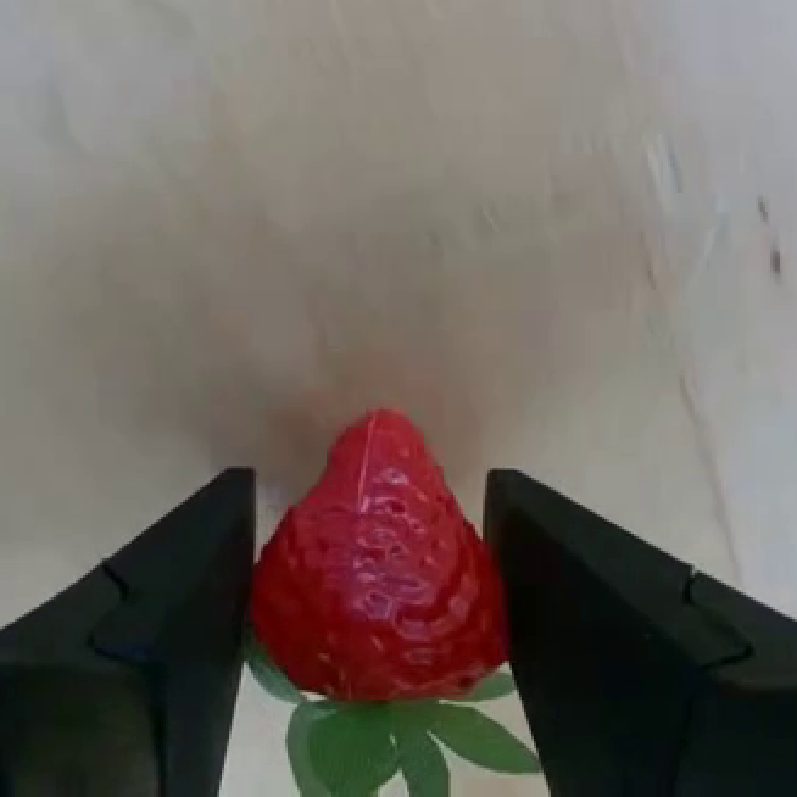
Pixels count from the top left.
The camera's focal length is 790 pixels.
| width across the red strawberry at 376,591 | 1.1 in |
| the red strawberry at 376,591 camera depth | 3.3 in |
